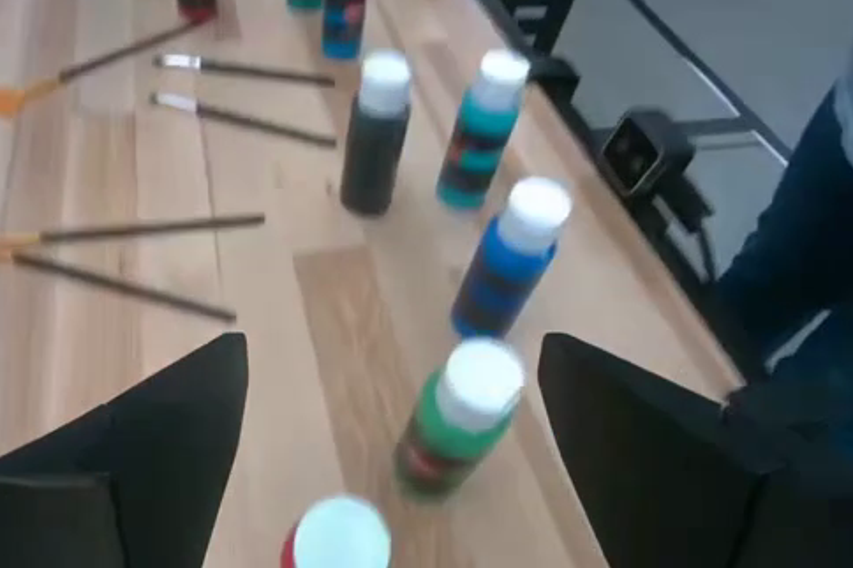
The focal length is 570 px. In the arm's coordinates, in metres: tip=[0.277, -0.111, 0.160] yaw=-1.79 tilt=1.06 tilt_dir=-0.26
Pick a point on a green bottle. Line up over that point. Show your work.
Green bottle: at (473, 392)
Spot straight below the gripper: (369, 491)
Gap right in the image ≈ 0.035 m
Gap up in the image ≈ 0.032 m
Image right, in the arm's axes = (cos(yaw), sin(yaw)) = (cos(-1.79), sin(-1.79)) = (-0.217, -0.976)
Image up, in the arm's axes = (-sin(yaw), cos(yaw)) = (0.976, -0.217)
Move = gap right × image right + gap up × image up = 0.035 × (-0.217, -0.976) + 0.032 × (0.976, -0.217) = (0.024, -0.041) m
New position = tip + move = (0.277, -0.111) + (0.024, -0.041) = (0.301, -0.152) m
Length of the move = √(0.024² + (-0.041)²) = 0.048 m
Already lined up (within 0.02 m)? 0.048 ≥ 0.02, so no
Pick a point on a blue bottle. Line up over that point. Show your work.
Blue bottle: at (351, 7)
Spot straight below the gripper: (369, 491)
Gap right in the image ≈ -0.006 m
Gap up in the image ≈ 0.371 m
Image right, in the arm's axes = (cos(yaw), sin(yaw)) = (cos(-1.79), sin(-1.79)) = (-0.217, -0.976)
Image up, in the arm's axes = (-sin(yaw), cos(yaw)) = (0.976, -0.217)
Move = gap right × image right + gap up × image up = -0.006 × (-0.217, -0.976) + 0.371 × (0.976, -0.217) = (0.363, -0.075) m
New position = tip + move = (0.277, -0.111) + (0.363, -0.075) = (0.640, -0.186) m
Length of the move = √(0.363² + (-0.075)²) = 0.371 m
Already lined up (within 0.02 m)? 0.371 ≥ 0.02, so no
